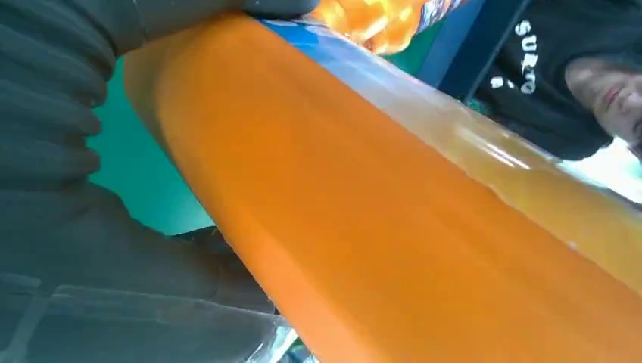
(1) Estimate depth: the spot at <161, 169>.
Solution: 36.0 centimetres.
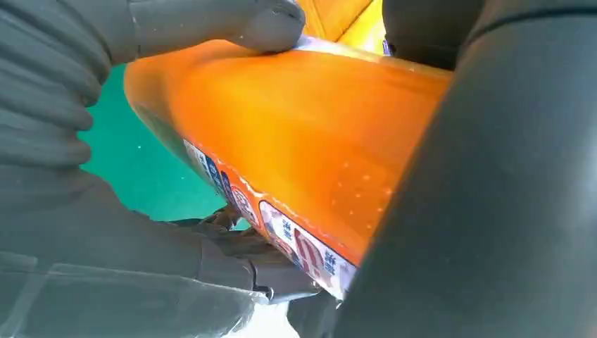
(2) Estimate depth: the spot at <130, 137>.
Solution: 30.2 centimetres.
